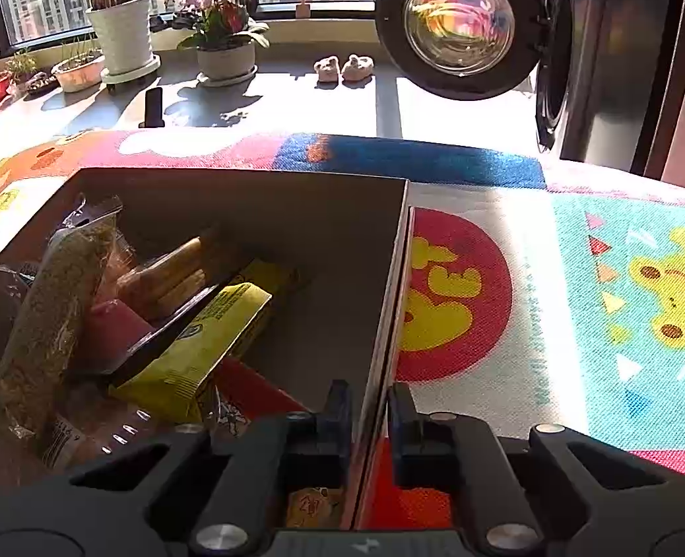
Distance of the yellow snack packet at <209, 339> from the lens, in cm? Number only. 19.4
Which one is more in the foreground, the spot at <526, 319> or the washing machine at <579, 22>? spot at <526, 319>
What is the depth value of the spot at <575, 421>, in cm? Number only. 20.5
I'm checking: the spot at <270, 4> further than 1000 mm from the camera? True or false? true
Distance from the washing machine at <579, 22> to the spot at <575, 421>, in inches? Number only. 35.0
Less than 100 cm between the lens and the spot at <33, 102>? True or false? false
